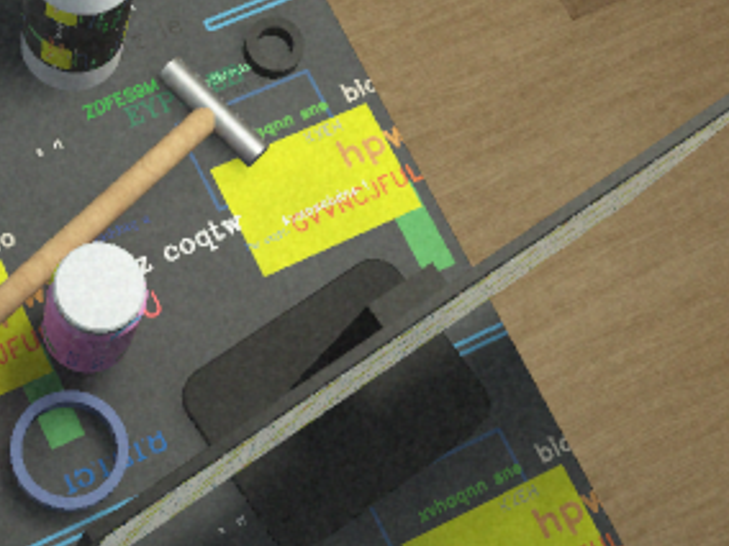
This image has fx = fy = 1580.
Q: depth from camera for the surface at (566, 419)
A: About 7.4 ft
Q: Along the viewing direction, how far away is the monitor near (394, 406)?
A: About 4.3 ft
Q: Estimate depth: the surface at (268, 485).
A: About 4.2 ft
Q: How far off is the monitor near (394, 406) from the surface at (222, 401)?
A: About 0.5 ft
